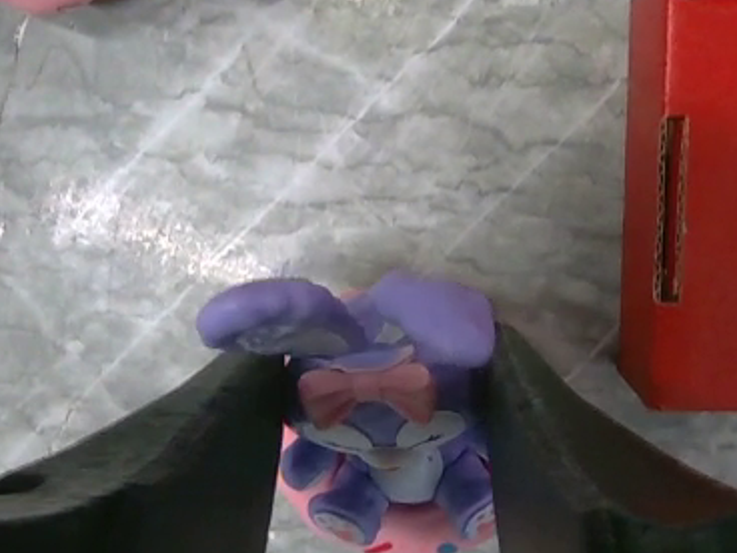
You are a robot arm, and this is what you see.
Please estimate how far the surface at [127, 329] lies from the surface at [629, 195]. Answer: approx. 11.8 cm
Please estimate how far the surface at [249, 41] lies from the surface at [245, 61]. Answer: approx. 0.4 cm
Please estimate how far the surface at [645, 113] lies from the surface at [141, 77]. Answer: approx. 10.7 cm
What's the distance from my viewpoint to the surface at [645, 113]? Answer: approx. 14.8 cm
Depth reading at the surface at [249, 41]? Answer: approx. 16.9 cm
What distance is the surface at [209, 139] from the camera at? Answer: approx. 17.5 cm
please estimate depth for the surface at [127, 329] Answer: approx. 18.8 cm
